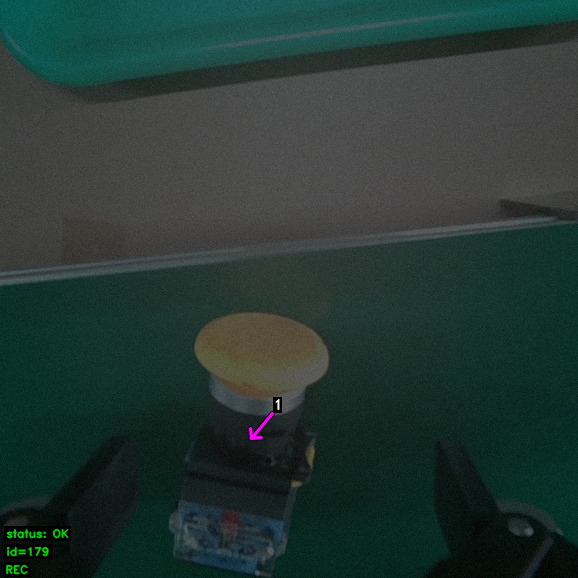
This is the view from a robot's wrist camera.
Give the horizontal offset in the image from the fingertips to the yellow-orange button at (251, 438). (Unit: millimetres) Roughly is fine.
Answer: Left: 10 mm
